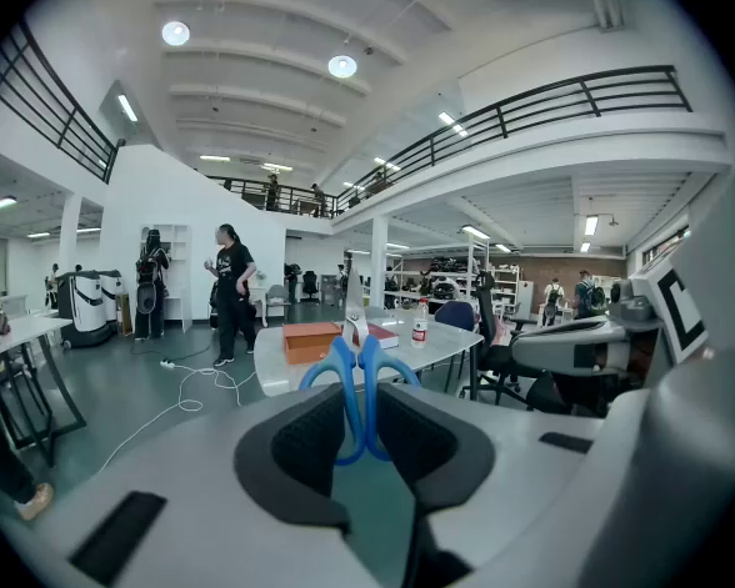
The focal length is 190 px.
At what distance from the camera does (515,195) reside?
2.719 meters

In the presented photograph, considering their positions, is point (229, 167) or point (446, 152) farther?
point (229, 167)

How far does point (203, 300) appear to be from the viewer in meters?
2.779

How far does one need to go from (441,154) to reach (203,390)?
4.496m

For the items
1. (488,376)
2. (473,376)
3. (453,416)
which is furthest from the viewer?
(488,376)

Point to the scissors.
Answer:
(360, 372)

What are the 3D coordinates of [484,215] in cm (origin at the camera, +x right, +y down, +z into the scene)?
(267.6, -179.6, 378.5)

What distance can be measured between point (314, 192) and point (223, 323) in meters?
4.772

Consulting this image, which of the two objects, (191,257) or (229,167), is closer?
(191,257)

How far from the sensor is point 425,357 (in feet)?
2.377

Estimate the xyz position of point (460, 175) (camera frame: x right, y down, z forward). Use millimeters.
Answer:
(1283, -1622, 2209)

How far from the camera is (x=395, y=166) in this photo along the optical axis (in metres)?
3.430

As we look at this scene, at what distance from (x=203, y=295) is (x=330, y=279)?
12.696 ft

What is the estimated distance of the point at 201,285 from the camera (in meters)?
2.742

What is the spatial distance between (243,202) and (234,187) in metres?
2.004

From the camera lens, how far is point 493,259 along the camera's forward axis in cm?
579.5

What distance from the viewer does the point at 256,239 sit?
326.7cm

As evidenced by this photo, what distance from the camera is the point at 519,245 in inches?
204.86
